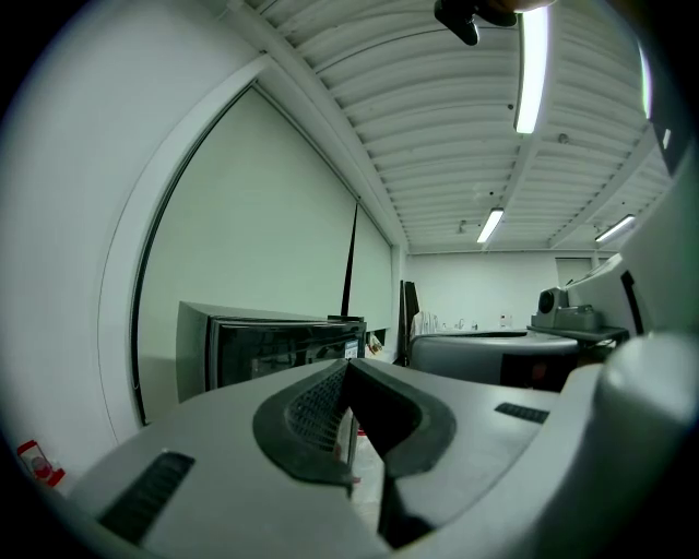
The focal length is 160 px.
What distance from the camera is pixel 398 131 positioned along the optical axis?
1385 millimetres

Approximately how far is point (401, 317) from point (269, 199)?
327.6 cm

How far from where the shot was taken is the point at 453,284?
12.263ft

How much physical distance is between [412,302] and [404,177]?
243.7cm

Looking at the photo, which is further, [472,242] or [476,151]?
[472,242]

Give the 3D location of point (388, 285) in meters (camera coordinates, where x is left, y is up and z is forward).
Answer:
(-0.811, -0.128, 3.284)

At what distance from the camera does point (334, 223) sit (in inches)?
66.77

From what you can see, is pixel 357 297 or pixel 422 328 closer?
pixel 357 297

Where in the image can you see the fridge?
(273, 341)

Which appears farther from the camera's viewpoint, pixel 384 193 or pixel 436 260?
pixel 436 260

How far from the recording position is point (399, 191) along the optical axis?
2.358m

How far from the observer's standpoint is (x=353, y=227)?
6.739 ft

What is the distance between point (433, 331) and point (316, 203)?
2.782 meters

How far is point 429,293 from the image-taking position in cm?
396.4

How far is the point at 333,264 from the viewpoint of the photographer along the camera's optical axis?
5.550 feet

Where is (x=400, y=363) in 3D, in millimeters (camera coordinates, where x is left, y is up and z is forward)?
(-1108, -1789, 3211)

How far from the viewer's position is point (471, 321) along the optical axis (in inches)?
131.88

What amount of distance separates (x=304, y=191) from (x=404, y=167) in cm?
145.2
